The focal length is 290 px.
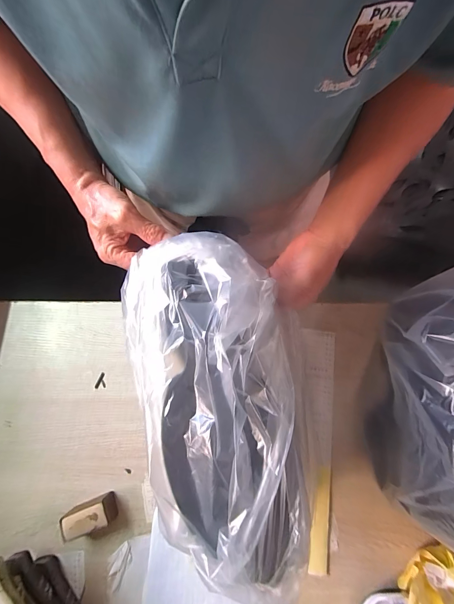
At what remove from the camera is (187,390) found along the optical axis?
0.250m

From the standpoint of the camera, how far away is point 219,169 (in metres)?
0.258

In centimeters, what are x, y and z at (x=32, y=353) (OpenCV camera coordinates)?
(-33.7, 9.0, 51.5)

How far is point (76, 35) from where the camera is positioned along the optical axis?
181mm

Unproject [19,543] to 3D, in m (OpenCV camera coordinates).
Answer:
(-0.314, 0.366, 0.445)

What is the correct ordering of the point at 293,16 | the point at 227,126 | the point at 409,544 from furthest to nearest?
the point at 409,544 > the point at 227,126 > the point at 293,16

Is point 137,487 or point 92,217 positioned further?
point 137,487

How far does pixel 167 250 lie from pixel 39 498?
0.461 m

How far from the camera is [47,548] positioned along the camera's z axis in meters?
0.440

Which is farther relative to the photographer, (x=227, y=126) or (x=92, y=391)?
(x=92, y=391)

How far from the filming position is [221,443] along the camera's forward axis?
0.758 feet

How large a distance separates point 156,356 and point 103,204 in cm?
17.7

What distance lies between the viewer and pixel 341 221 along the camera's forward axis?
0.342 m

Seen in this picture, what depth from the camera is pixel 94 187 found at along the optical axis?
0.326 meters

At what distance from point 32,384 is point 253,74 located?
0.552m

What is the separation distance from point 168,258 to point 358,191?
0.224m

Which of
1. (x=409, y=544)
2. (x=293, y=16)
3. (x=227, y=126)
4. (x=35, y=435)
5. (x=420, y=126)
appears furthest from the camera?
(x=35, y=435)

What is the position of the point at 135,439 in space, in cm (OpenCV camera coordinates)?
(-14.9, 22.3, 47.5)

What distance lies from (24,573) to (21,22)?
23.68 inches

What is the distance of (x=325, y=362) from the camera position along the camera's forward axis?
0.486 meters

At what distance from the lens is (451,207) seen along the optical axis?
3.296 ft

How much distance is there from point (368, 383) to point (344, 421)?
7.4 centimetres
